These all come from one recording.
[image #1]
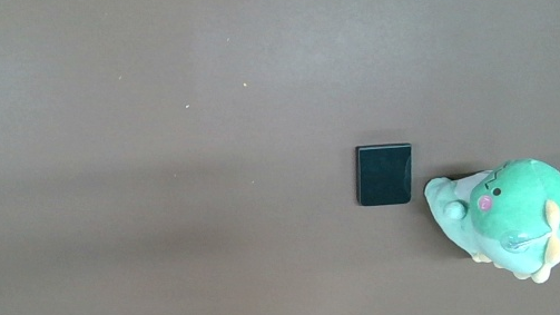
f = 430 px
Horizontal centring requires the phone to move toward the left.
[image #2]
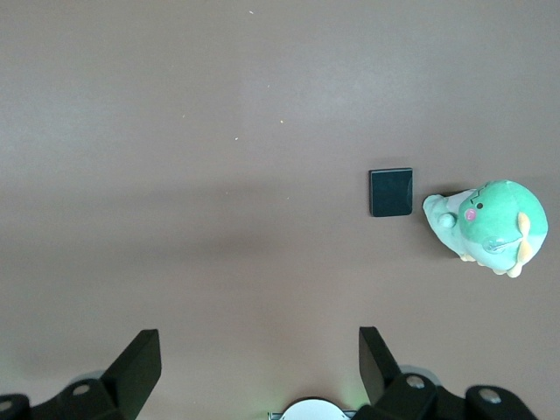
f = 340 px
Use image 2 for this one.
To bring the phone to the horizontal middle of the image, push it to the left.
